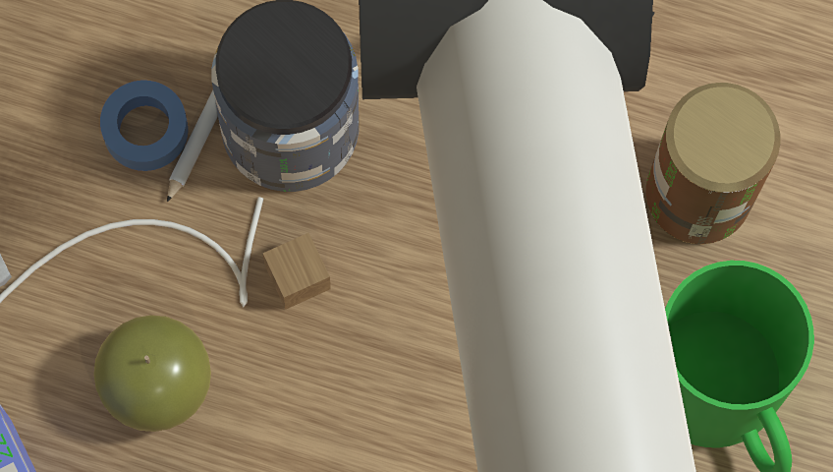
the can near column 712, row 162 depth from viewpoint ... 1.47m
3D distance between the can near column 712, row 162 and pixel column 226, row 67 ... 0.28m
estimated 3D distance, the mug near column 739, row 355 to the jar near column 287, row 95 ... 0.32m
the jar near column 287, row 95 z-depth ... 1.48m
camera-to-mug near column 739, row 355 distance ... 1.56m
pixel column 265, row 131 range from camera ... 1.48m
pixel column 270, row 136 depth ... 1.49m
